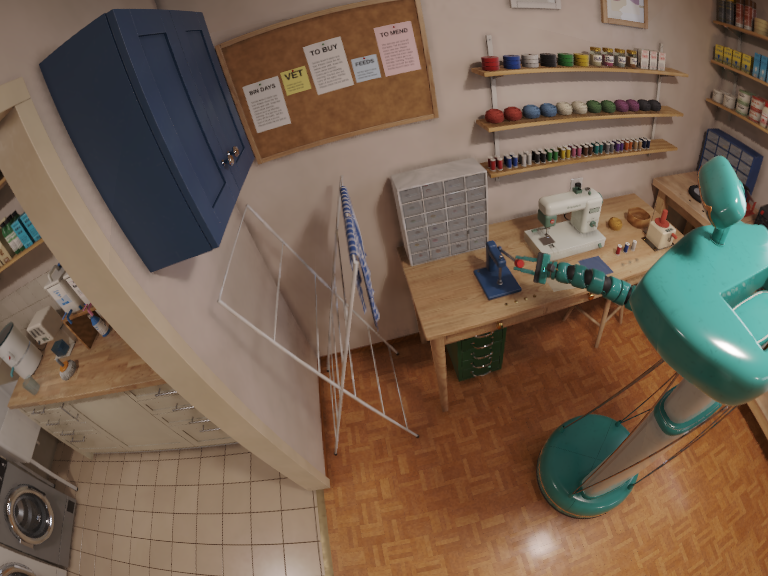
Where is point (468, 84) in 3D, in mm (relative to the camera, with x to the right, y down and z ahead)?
(361, -870, 1296)

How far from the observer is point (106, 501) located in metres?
1.681

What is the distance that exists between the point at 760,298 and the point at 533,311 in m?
0.999

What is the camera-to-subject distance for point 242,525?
5.158ft

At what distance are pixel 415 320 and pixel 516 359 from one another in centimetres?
69.5

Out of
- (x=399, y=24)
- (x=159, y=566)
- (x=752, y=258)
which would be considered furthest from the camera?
(x=159, y=566)

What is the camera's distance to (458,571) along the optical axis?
126.0cm

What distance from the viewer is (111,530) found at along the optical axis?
4.964ft

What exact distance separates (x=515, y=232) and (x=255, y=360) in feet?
4.569

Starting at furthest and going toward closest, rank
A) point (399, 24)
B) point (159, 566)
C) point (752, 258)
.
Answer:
point (159, 566)
point (399, 24)
point (752, 258)

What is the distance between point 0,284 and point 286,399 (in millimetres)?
2289

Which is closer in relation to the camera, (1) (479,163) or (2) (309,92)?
(2) (309,92)

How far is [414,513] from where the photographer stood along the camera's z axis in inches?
60.06

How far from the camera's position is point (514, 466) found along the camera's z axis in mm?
1593

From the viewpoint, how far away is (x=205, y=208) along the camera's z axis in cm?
72.4

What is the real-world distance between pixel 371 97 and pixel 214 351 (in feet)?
3.667

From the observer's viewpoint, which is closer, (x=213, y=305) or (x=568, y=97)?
(x=213, y=305)

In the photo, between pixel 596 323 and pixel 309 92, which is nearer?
pixel 309 92

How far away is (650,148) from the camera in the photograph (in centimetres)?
145.3

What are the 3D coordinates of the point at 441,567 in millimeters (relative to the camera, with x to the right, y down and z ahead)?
(276, 1340, 1292)

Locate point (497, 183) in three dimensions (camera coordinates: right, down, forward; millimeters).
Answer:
(573, -527, 1653)

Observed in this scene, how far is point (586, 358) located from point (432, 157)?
60.94 inches

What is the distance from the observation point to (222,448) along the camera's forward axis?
1962 millimetres
